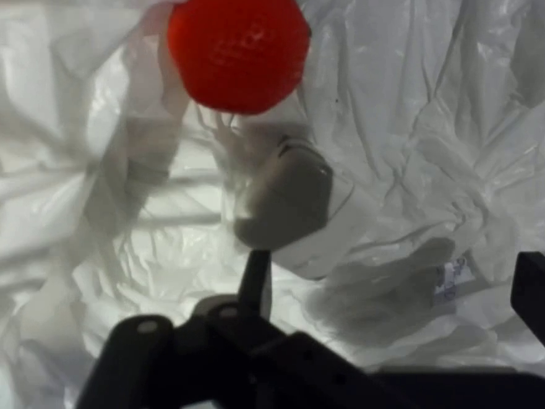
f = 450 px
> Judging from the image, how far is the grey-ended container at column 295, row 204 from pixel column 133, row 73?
6.8 centimetres.
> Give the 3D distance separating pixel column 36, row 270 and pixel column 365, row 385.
10.0 centimetres.
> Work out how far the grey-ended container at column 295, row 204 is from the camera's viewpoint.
16.4 centimetres.
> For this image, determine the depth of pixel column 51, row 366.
15.5 centimetres.
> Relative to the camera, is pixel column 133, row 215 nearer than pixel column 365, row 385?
No.
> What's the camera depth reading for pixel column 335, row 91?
17.0 centimetres.
